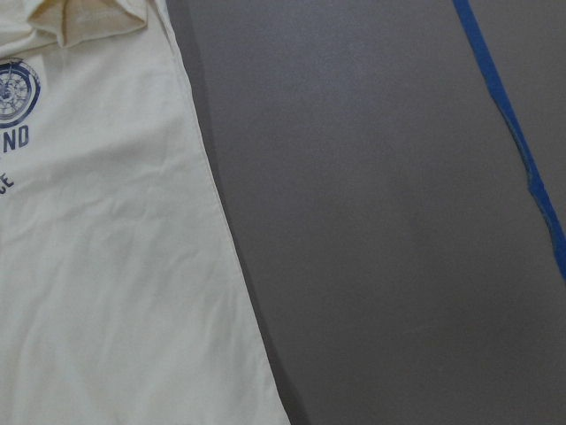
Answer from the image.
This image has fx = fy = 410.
depth offset the point at (160,83) relative to the point at (162,345)	0.039 m
distance from camera to the point at (392,334)	0.234 m
distance from camera to the point at (354,22)	0.281 m
